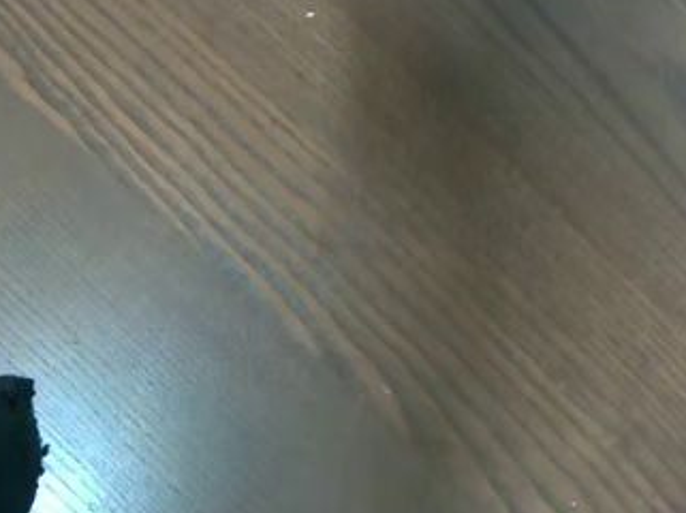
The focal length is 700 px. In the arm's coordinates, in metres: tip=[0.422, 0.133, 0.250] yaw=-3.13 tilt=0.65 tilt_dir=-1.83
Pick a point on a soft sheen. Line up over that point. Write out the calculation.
Soft sheen: at (127, 422)
Spot straight below the gripper: (247, 313)
Offset right in the picture ≈ -0.056 m
Offset up in the picture ≈ -0.050 m
Picture right, in the arm's axes = (cos(yaw), sin(yaw)) = (cos(-3.13), sin(-3.13)) = (-1.000, -0.012)
Picture up, in the arm's axes = (-sin(yaw), cos(yaw)) = (0.012, -1.000)
Move = offset right × picture right + offset up × picture up = -0.056 × (-1.000, -0.012) + (-0.050) × (0.012, -1.000) = (0.055, 0.051) m
New position = tip + move = (0.422, 0.133) + (0.055, 0.051) = (0.477, 0.184) m
Length of the move = √(0.055² + 0.051²) = 0.075 m
Already lined up (within 0.02 m)? 0.075 ≥ 0.02, so no
